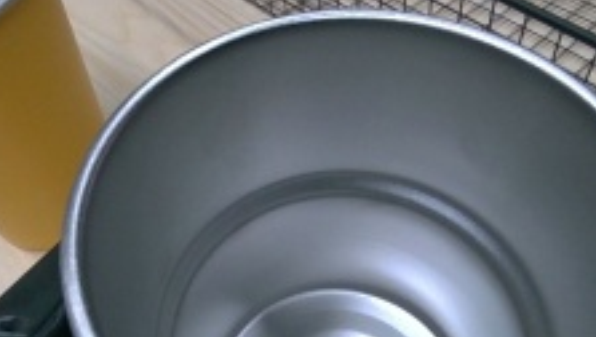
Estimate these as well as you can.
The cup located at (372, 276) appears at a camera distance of 0.124 m.
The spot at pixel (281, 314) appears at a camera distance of 0.127 m.
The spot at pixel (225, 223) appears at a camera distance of 0.105 m.
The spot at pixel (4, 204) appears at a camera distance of 0.210 m.
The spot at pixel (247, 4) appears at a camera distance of 0.339 m.
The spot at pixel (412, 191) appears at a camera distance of 0.110 m.
